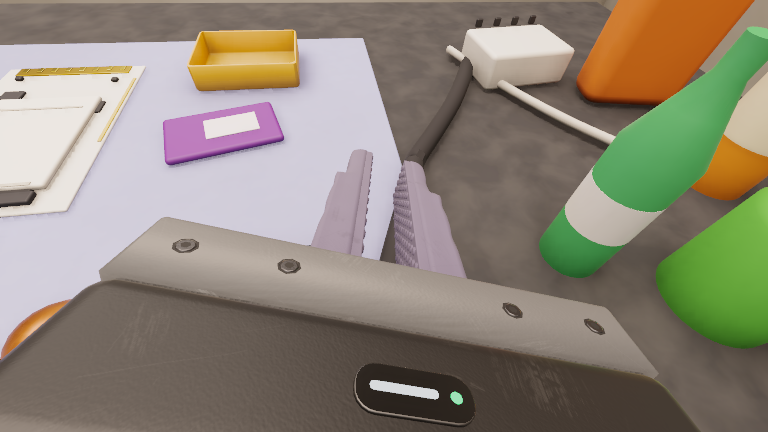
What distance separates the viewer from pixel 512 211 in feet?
1.079

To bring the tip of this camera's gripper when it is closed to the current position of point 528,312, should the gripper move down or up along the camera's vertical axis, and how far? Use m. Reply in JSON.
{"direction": "down", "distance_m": 0.045}

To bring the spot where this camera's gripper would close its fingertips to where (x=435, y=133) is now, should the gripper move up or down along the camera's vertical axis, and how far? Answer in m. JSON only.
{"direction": "up", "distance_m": 0.071}

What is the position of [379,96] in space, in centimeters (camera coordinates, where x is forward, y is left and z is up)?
(43.5, 0.6, 15.9)

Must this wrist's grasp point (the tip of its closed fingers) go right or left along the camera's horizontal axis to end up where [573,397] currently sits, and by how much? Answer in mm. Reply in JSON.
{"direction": "right", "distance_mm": 33}

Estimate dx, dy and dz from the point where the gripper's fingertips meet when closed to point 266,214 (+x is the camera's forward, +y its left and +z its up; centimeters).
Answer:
(11.6, 10.8, -2.1)

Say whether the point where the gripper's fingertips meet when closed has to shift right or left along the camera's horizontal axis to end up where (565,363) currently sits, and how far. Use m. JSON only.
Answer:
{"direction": "right", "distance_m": 0.036}

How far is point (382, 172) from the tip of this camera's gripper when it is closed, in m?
0.161

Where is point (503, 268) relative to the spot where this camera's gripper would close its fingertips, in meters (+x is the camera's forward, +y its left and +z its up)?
(0.102, -0.105, -0.069)

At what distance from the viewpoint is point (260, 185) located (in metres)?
0.323

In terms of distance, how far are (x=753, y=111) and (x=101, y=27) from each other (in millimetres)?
861

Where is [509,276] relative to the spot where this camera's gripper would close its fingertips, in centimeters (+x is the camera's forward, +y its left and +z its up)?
(9.7, -10.8, -7.5)

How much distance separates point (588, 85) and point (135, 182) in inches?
21.98

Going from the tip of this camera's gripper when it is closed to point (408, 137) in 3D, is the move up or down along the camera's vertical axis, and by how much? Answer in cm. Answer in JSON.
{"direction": "up", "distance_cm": 7.2}

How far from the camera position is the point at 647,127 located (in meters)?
0.194

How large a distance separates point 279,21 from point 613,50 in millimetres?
523

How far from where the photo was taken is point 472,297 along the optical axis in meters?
0.074

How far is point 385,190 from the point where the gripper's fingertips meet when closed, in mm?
144

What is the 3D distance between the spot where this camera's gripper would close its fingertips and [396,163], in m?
0.174

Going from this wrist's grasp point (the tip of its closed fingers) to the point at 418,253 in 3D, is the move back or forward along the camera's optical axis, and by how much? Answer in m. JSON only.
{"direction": "back", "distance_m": 0.080}
